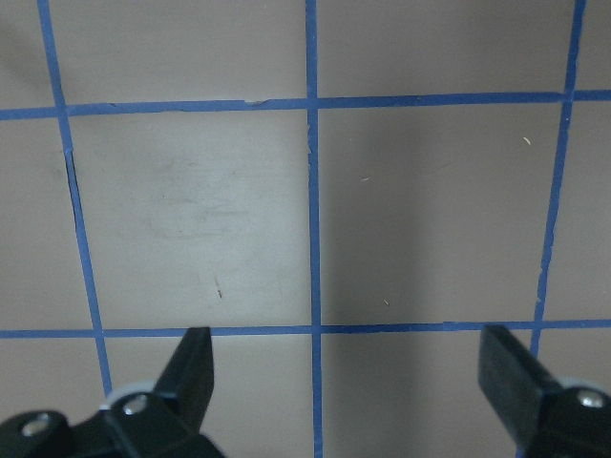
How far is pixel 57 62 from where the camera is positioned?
411 mm

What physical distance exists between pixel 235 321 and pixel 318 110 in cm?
23.9

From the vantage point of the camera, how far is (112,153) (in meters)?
0.434

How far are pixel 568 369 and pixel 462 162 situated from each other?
0.272 meters

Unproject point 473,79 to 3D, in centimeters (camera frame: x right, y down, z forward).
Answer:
(14.8, -13.7, 41.3)

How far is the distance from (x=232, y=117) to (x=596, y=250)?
0.392 meters

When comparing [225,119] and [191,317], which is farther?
[191,317]

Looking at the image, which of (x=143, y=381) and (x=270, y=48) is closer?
(x=270, y=48)

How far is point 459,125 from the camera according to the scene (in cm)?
42.5

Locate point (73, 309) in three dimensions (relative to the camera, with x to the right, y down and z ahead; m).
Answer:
(-0.260, 0.089, 0.483)

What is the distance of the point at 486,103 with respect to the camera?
41.9 centimetres

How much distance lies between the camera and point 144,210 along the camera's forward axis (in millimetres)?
450

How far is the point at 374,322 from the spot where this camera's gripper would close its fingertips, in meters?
0.336

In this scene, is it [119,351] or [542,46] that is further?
[119,351]

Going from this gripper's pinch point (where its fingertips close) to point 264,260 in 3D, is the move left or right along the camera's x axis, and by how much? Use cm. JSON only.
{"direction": "left", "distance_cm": 6.2}

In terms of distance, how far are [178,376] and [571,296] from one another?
476mm

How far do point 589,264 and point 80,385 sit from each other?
57.4 cm

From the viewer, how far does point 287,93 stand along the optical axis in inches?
16.44

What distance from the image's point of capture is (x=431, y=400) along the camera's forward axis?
1.680 feet

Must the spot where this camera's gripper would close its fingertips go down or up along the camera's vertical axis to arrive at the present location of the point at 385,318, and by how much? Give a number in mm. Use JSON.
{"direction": "down", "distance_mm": 59}

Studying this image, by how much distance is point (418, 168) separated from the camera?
0.437m

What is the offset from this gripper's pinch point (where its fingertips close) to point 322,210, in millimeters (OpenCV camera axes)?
(-2, -56, 290)

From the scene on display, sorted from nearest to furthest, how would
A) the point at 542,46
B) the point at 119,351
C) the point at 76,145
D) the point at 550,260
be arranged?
the point at 542,46 → the point at 76,145 → the point at 550,260 → the point at 119,351

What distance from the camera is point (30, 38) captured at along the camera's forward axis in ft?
1.329

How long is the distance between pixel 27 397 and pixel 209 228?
305mm

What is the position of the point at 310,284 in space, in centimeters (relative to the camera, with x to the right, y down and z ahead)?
(-0.3, 6.1, 47.2)

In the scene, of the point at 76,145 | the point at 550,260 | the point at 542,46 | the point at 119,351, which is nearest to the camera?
the point at 542,46
